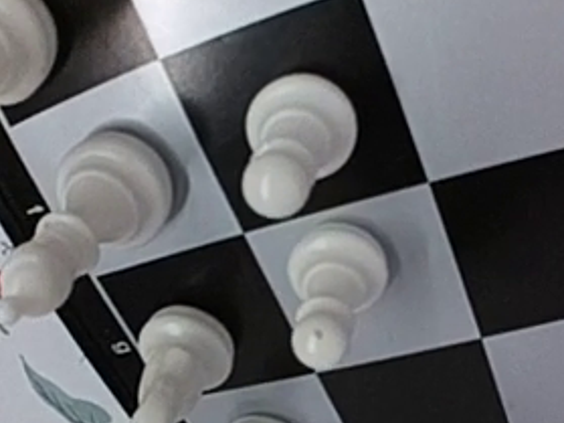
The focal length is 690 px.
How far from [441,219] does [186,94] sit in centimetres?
4.3

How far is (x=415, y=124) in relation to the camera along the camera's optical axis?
0.098m

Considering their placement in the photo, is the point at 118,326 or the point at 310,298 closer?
the point at 310,298

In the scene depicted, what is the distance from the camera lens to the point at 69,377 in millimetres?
165

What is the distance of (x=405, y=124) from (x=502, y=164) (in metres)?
0.016

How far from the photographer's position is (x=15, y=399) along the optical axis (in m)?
0.175

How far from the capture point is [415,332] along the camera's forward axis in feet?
0.383

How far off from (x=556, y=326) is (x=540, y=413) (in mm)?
22

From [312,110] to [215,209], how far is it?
27mm

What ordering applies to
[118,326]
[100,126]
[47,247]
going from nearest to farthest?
[47,247] < [100,126] < [118,326]

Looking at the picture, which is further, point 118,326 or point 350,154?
point 118,326

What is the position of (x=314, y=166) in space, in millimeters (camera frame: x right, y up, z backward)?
(4, 6, -86)

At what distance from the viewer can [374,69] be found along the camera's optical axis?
0.313ft

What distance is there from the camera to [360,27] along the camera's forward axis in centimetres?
9.3

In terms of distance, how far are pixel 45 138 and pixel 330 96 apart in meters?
0.050

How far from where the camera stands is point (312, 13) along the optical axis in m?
0.093

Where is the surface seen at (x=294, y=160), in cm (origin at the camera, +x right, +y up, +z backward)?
(0.1, 0.6, -8.3)

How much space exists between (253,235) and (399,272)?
25 mm

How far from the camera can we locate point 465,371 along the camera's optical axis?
0.119 metres

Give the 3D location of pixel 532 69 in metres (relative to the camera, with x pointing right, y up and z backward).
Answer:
(0.034, 0.020, -0.090)

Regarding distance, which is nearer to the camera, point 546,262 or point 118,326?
point 546,262

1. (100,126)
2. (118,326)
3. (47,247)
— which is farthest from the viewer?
(118,326)

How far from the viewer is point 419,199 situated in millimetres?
104
